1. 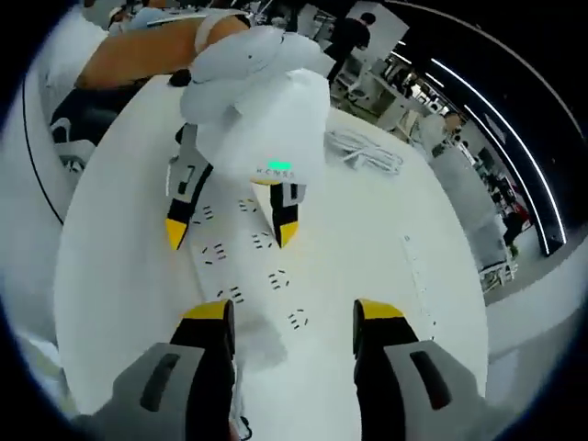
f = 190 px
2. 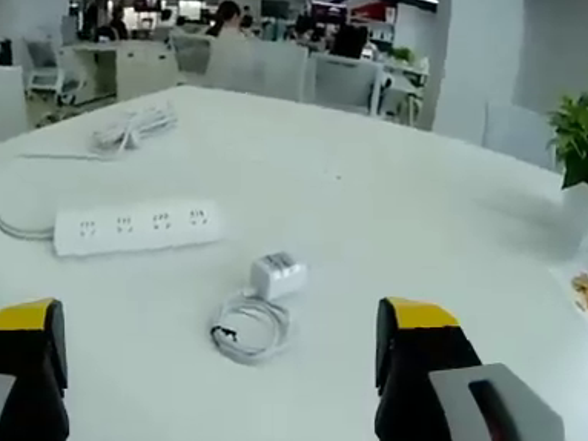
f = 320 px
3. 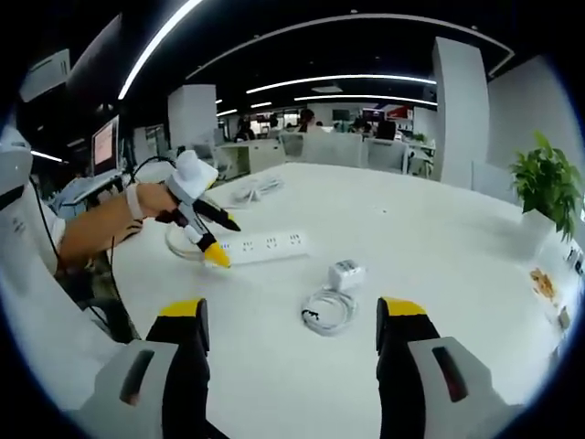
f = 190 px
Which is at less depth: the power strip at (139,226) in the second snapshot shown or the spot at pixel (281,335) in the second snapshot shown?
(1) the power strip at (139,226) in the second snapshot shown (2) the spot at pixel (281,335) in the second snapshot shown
2

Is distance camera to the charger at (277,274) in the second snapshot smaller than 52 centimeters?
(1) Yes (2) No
1

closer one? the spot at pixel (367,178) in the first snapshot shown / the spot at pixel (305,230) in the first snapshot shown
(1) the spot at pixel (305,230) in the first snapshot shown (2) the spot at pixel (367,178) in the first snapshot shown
1

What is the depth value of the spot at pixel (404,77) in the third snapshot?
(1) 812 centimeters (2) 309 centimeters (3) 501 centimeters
2

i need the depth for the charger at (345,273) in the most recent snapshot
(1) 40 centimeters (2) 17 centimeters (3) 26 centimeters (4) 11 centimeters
3

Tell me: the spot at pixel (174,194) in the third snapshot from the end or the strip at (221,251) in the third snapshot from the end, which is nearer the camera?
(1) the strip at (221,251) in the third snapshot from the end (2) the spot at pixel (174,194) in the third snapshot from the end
2

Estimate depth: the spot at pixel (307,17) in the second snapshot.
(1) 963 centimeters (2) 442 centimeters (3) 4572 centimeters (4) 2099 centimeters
2

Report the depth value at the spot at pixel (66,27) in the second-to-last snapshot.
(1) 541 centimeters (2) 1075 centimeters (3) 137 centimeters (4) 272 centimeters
4

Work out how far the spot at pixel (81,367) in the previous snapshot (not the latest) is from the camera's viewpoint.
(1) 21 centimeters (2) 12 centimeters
1

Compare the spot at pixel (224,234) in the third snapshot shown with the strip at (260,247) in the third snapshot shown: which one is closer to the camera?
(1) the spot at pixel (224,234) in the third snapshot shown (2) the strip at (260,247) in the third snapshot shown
2

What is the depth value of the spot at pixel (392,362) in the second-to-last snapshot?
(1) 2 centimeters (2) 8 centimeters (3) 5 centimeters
2

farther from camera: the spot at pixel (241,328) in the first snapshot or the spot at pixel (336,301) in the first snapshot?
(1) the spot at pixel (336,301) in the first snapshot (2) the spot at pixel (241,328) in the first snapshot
1

